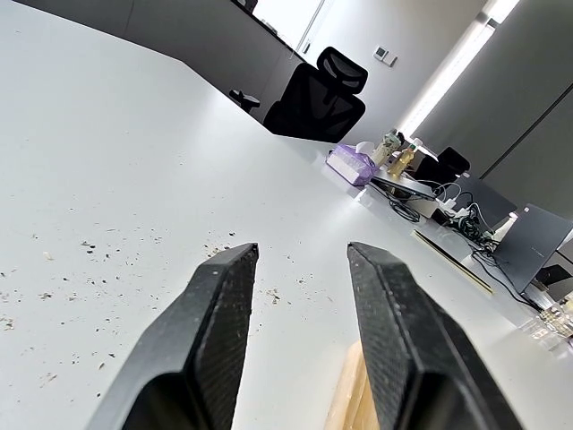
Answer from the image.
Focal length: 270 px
[INFO] the point at (146, 255) depth estimate: 6.6 inches
[INFO] the point at (461, 220) depth beyond the point at (312, 204): 28.4 inches
[INFO] the point at (78, 126) z-depth: 8.9 inches
[INFO] the point at (261, 343) z-depth: 6.4 inches
[INFO] depth reading for the point at (429, 201): 35.7 inches
